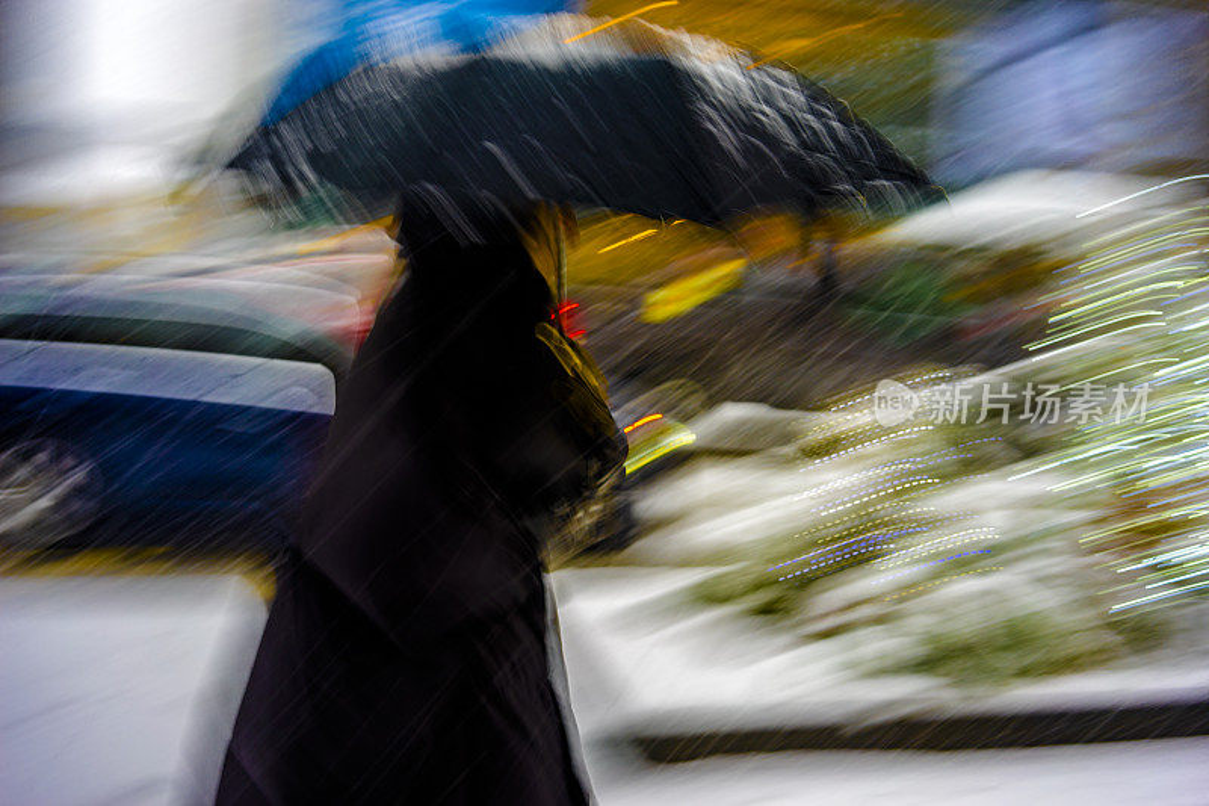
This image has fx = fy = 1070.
### Give the true size of the umbrella seen at (591, 130) along its longest axis.
About 1.00 meters

